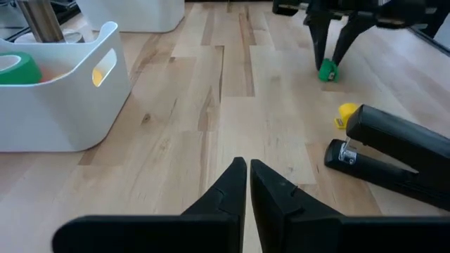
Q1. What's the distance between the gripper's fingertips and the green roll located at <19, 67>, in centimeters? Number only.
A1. 28.5

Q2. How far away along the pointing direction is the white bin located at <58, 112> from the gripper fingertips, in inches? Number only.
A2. 3.2

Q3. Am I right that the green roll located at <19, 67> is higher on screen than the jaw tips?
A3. yes

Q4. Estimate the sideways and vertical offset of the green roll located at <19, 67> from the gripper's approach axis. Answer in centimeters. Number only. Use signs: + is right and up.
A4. (-23.6, +3.4)

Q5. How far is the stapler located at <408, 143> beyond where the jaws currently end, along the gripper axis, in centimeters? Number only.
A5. 5.7

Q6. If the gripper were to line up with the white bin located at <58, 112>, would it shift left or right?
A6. left

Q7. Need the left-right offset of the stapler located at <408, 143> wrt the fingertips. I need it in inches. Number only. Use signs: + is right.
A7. +4.9

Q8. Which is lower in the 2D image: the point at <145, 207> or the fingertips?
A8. the point at <145, 207>

